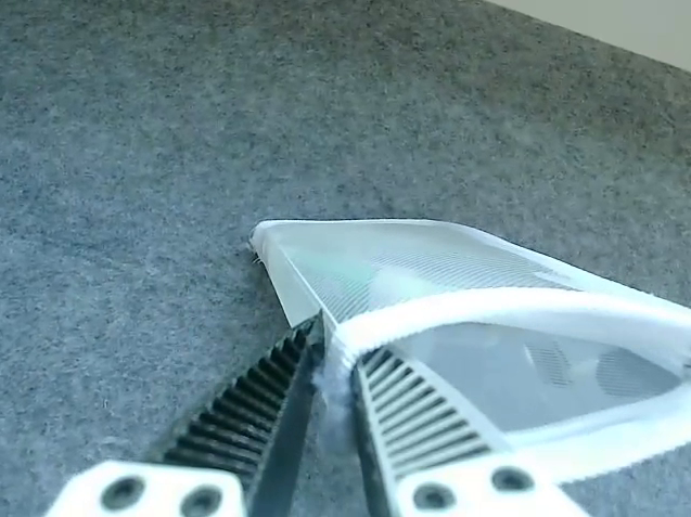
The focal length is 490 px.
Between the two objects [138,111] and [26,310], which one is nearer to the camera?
[26,310]

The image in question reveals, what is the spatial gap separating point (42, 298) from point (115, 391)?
2.70 inches

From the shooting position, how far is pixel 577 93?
394 mm

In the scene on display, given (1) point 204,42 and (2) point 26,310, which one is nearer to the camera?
(2) point 26,310

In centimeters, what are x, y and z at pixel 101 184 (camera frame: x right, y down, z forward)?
(-15.1, -4.6, 30.4)

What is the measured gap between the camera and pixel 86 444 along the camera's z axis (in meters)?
0.26

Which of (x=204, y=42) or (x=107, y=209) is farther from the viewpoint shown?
(x=204, y=42)

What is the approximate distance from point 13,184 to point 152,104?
97 millimetres

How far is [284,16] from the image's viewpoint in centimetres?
36.8

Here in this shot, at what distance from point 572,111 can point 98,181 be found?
349 mm

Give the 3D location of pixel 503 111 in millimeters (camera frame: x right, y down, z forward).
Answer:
(121, -113, 375)

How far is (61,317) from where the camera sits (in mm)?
276

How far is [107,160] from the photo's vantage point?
1.015ft

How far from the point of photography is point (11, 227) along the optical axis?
11.33 inches

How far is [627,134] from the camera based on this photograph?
0.39 meters

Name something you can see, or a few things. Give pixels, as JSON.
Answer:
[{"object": "floppy pouch", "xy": [455, 268]}]

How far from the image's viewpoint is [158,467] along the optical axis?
79 mm

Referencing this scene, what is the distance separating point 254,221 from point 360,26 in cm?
18.2
